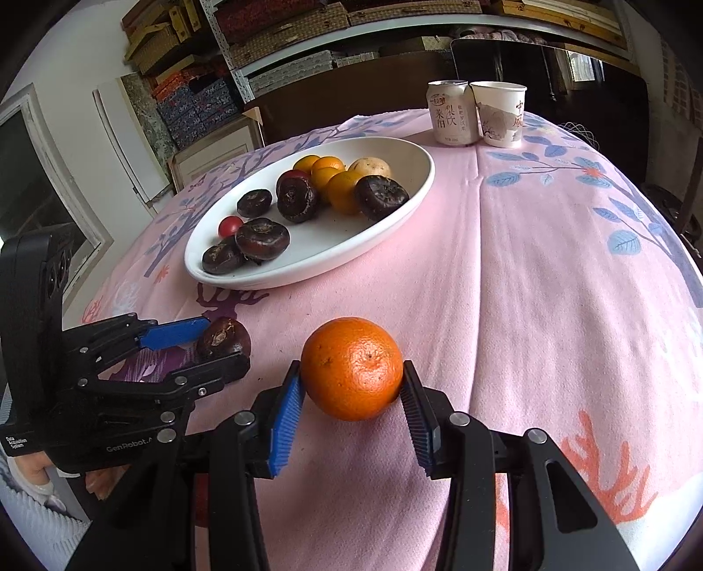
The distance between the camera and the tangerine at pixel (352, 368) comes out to 0.10 m.
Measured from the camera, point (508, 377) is 0.11 m away.
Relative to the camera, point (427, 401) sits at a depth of 0.09 m.
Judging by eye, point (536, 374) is 0.11 m from the camera.
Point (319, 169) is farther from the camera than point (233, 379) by 0.08 m.
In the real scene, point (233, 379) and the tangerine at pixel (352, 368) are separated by 0.09 m, point to point.
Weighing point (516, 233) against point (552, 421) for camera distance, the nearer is point (552, 421).
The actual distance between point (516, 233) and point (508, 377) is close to 0.11 m.
